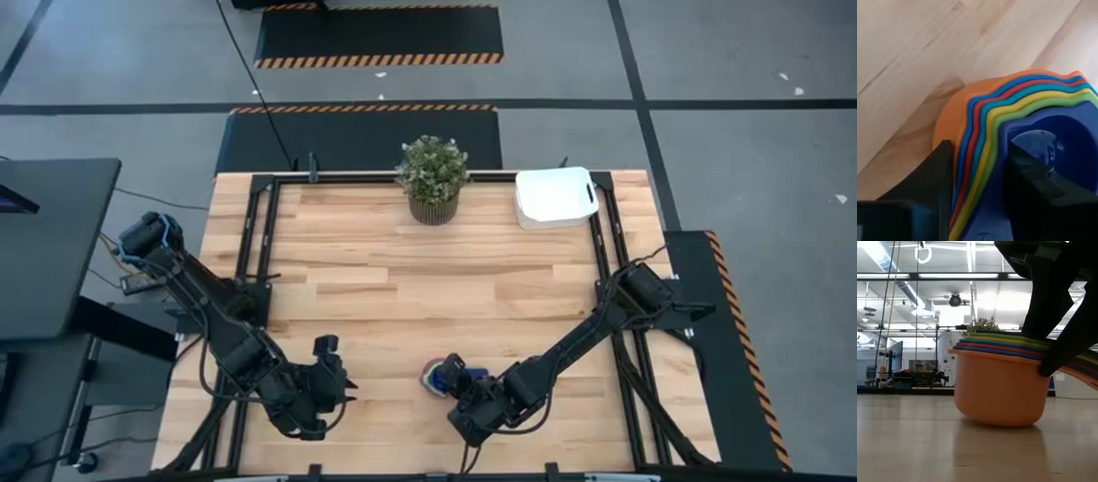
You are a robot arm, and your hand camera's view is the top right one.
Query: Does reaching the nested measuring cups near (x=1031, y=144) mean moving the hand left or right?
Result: right
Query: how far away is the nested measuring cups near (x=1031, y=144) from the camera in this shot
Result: 10.6 centimetres
